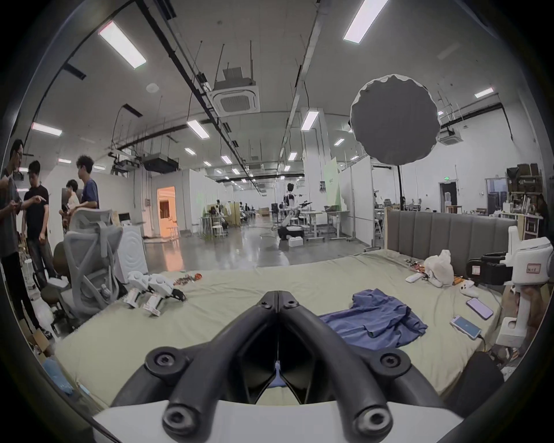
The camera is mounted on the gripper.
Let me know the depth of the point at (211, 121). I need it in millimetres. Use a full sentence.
Relative to the camera, the point at (211, 121) sits at a depth of 3967 millimetres.
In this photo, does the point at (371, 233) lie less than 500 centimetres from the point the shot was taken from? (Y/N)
Y.
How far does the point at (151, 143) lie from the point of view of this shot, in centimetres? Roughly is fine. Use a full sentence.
Along the camera's viewing axis, the point at (151, 143) is 525 centimetres out.
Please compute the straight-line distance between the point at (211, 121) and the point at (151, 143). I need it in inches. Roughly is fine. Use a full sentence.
The point at (151, 143) lies at a distance from the point at (211, 121) of about 152 inches.
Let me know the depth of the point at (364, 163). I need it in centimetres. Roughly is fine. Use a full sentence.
The point at (364, 163) sits 280 centimetres from the camera.
